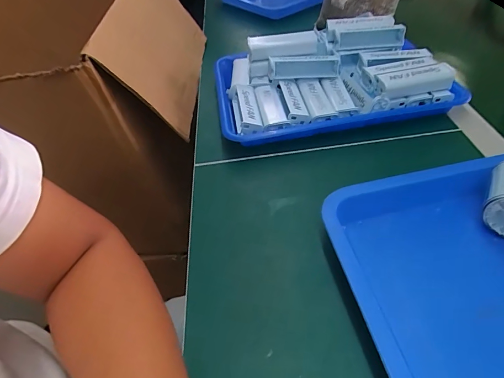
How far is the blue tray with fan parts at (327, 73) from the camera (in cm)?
51.6
